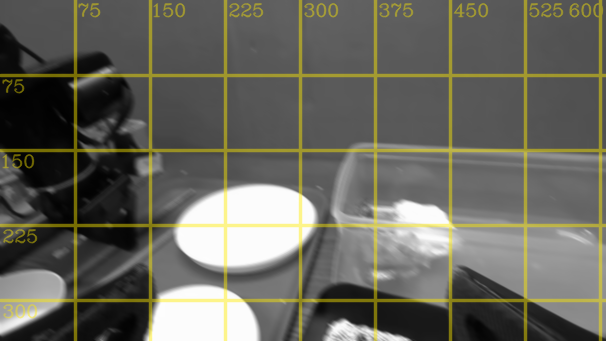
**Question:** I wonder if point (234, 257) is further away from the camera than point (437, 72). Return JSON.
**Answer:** {"value": false}

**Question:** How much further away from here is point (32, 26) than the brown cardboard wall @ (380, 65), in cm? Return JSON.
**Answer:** {"value_cm": 15.9}

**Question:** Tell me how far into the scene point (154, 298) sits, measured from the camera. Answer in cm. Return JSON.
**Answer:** {"value_cm": 9.6}

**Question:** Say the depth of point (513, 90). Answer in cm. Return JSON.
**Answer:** {"value_cm": 49.7}

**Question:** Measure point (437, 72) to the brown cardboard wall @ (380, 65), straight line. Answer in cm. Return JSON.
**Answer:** {"value_cm": 9.6}

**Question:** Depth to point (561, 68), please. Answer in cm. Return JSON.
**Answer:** {"value_cm": 46.7}

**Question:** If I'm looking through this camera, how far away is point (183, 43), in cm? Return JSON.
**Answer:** {"value_cm": 61.1}

